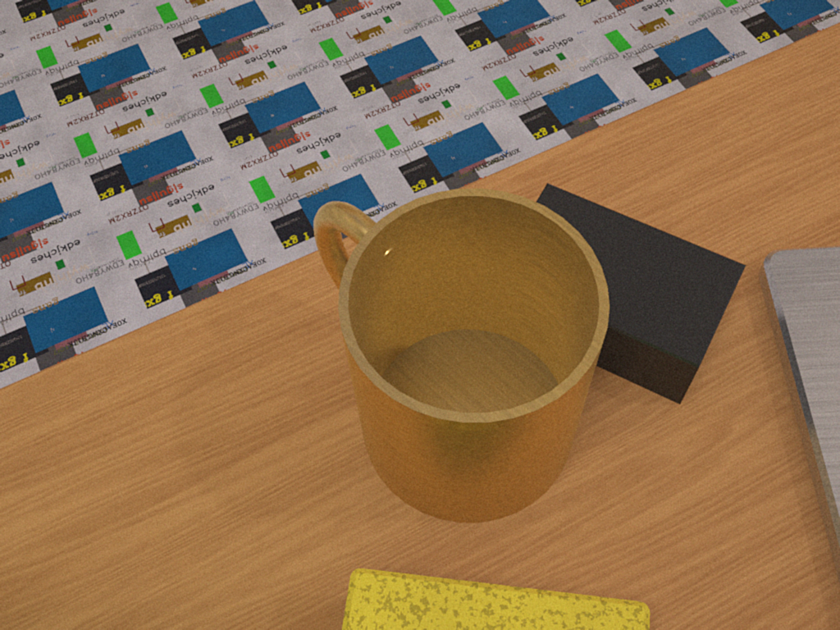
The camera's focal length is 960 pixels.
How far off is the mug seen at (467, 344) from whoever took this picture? roughly 38.4 cm
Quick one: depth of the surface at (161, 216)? roughly 118.9 cm
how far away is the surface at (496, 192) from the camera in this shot roughly 30.9 cm
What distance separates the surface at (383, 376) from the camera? roughly 37.8 cm
